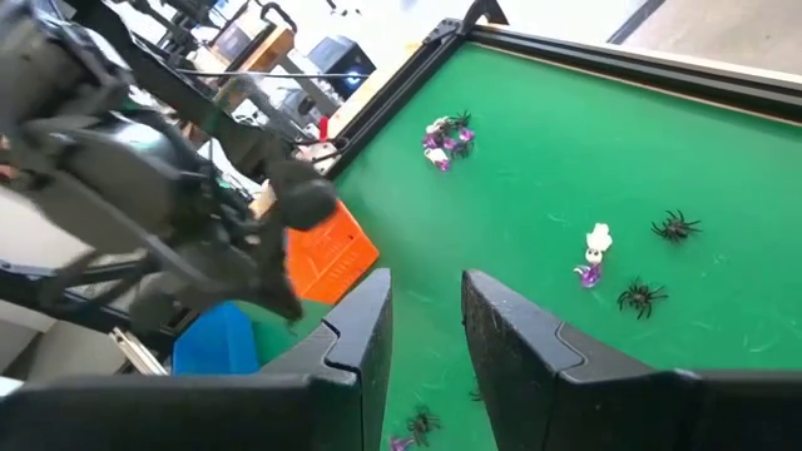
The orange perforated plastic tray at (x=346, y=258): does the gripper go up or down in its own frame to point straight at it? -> down
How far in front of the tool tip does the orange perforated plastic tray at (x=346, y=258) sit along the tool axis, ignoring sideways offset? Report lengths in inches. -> about 13.5 in
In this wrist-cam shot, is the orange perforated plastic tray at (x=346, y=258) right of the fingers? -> nope
